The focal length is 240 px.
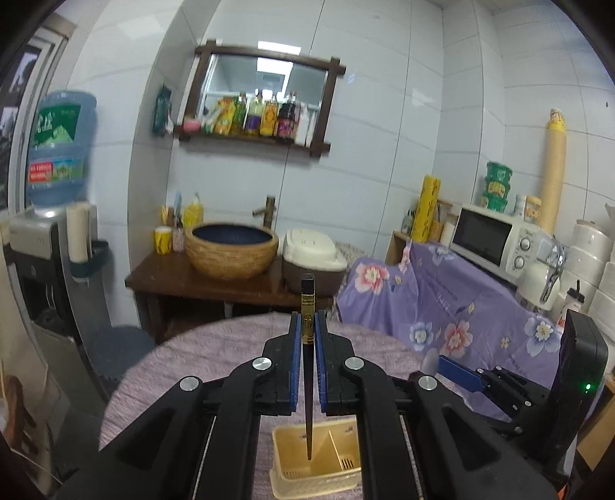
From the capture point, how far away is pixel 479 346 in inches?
24.67

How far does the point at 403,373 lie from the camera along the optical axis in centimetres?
50.4

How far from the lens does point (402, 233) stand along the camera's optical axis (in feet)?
4.278

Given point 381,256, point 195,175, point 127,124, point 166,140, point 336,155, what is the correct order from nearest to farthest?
point 127,124 < point 166,140 < point 195,175 < point 336,155 < point 381,256

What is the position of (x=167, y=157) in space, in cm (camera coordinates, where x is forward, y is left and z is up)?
(90.3, 66.9, 47.8)

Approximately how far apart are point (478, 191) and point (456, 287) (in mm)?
524

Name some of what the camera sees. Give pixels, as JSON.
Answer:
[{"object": "gold band", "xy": [308, 326]}]

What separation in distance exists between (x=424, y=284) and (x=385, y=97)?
1.035 metres

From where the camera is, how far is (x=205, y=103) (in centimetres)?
90.2

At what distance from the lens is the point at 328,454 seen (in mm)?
214

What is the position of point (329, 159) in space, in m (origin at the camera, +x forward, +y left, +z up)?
(1.127, -0.109, 0.505)

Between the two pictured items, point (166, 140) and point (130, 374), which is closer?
point (130, 374)

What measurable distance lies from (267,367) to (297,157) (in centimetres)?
115.0

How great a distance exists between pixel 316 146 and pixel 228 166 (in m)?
0.435

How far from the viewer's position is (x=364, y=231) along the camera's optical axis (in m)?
1.312

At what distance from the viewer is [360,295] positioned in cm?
85.8

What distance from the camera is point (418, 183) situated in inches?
50.22

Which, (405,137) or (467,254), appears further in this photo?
(405,137)
